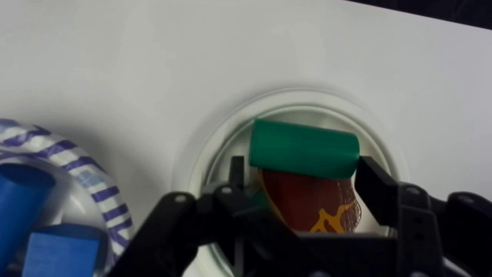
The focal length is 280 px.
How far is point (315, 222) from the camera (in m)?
0.162
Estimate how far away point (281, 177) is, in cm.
17.4
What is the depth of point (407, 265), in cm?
7.3
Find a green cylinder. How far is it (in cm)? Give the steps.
Position in the image: (300, 149)
Endpoints: (250, 141), (358, 158)
Size in pixels = √((358 - 250)² + (158 - 141)²) = 109 px
Real size ≈ 6.3 cm
Depth = focal length × real size / size in pixels = 280 × 6.3 / 109 = 16.2 cm
